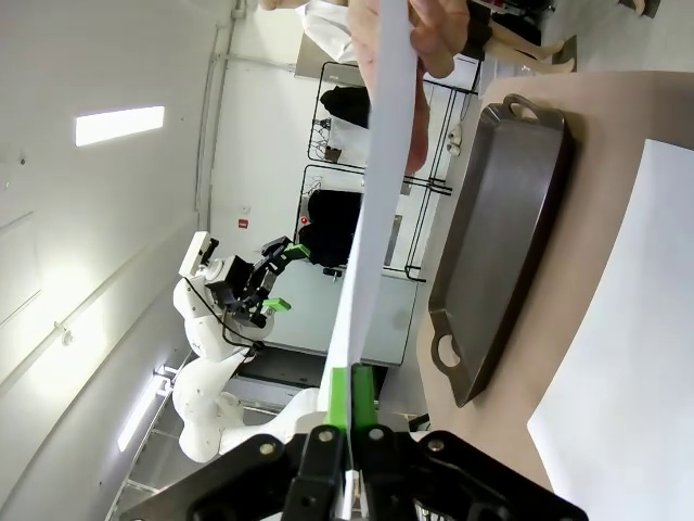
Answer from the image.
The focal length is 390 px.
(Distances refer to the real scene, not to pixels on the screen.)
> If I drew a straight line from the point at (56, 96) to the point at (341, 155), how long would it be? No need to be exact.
I'd say 2.9 m.
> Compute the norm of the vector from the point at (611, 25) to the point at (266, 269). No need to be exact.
Approximately 1.9 m.
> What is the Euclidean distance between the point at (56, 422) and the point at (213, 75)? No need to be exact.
Looks like 3.6 m.
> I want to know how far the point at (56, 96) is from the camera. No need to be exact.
I'd estimate 1.6 m.
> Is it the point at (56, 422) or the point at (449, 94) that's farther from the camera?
The point at (449, 94), by depth.
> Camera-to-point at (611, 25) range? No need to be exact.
Roughly 1.3 m from the viewpoint.
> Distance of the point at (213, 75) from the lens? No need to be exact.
3.7 m, roughly.
